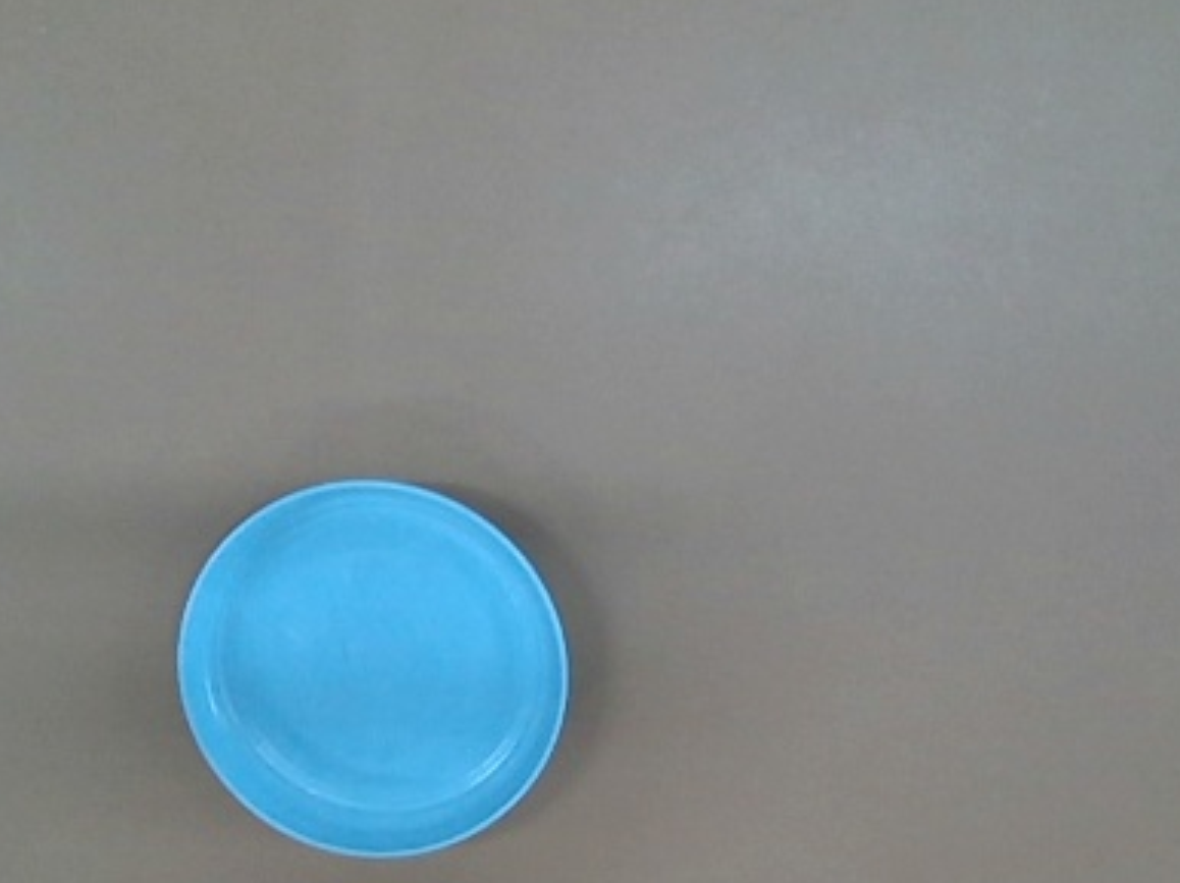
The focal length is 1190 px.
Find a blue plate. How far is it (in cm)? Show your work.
Pixel: (371, 667)
Opposite edges: (178, 669), (570, 669)
Size in pixels = 570 - 178 = 392 px
Real size: about 19.9 cm
Distance = focal length * real size / size in pixels = 1190 * 19.9 / 392 = 60.4 cm
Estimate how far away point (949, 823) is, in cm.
62.5
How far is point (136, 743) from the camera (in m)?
0.64
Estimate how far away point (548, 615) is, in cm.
58.7
